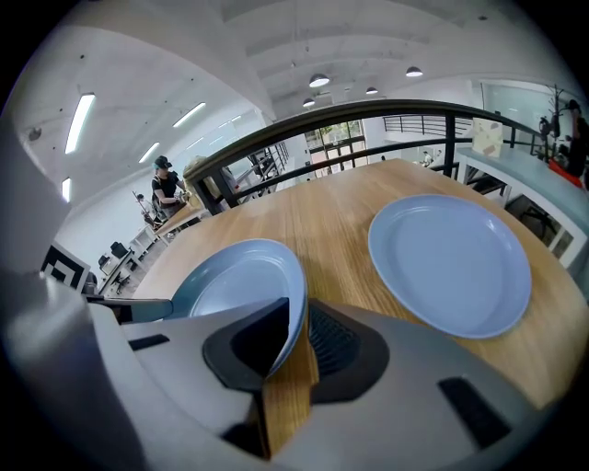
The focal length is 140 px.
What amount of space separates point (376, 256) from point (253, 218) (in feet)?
1.22

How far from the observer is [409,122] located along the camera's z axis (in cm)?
378.8

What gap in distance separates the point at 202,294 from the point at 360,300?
10.70 inches

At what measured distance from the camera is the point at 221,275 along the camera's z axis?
0.798 ft

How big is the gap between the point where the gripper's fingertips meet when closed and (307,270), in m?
0.11

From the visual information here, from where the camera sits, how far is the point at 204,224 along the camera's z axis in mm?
584

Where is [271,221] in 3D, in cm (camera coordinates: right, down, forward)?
(-7.6, -2.8, 37.5)

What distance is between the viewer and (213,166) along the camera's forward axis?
571mm

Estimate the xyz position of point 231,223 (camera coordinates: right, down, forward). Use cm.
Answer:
(-24.4, -3.0, 46.5)

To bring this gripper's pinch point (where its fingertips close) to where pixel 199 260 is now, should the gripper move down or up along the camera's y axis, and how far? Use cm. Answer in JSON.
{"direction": "down", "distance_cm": 3.1}

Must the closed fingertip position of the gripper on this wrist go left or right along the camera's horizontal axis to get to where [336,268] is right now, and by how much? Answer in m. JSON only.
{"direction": "right", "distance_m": 0.062}

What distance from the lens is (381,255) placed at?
0.17 metres

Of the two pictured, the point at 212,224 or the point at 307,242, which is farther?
the point at 212,224

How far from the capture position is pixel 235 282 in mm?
211

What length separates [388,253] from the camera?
6.84 inches

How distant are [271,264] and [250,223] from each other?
238 mm

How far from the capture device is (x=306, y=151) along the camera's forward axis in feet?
19.59

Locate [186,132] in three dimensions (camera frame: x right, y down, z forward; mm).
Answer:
(-3880, -3406, 3329)

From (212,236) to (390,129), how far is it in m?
7.87

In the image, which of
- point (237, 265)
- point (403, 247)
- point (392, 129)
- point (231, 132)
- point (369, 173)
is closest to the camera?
point (403, 247)

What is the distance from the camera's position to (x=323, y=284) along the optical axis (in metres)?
0.18

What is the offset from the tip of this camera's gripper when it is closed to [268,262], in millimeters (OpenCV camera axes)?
(-44, -3, 110)

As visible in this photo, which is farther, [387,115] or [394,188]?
[387,115]

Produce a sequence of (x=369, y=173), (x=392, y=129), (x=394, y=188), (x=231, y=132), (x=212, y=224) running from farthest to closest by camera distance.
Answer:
(x=392, y=129) > (x=231, y=132) > (x=212, y=224) > (x=369, y=173) > (x=394, y=188)

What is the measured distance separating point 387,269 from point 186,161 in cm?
629.3

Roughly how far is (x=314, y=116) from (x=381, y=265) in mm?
609

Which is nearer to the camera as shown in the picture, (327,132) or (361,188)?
(361,188)
